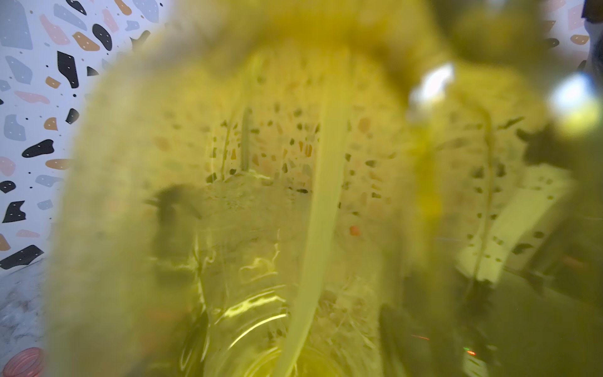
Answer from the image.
what depth is the surface at [88, 88] at
Report lengths in centimetres. Reply in plain English.
=> The surface at [88, 88] sits 44 cm from the camera.
What distance separates the surface at [49, 96] from the surface at [61, 94]? Report lengths in centimetres. Reply in plain English.
=> Going straight from the surface at [49, 96] to the surface at [61, 94] covers 2 cm.
Estimate the camera's range to the surface at [61, 94]. Report lengths in centimetres. Reply in plain English.
=> The surface at [61, 94] is at a depth of 41 cm.
How far does the surface at [113, 29] sit from the surface at [63, 40]? Report lengths in centimetres. Reply in plain English.
=> As the crow flies, the surface at [63, 40] to the surface at [113, 29] is 9 cm.
Looking at this photo, what's the depth of the surface at [49, 96]? Report lengths in centimetres. Reply in plain English.
=> The range from the camera to the surface at [49, 96] is 40 cm.
From where this photo was taken, how far away is the surface at [63, 40]? Report lengths in centimetres. Reply in plain English.
=> Seen from the camera, the surface at [63, 40] lies at a depth of 40 cm.
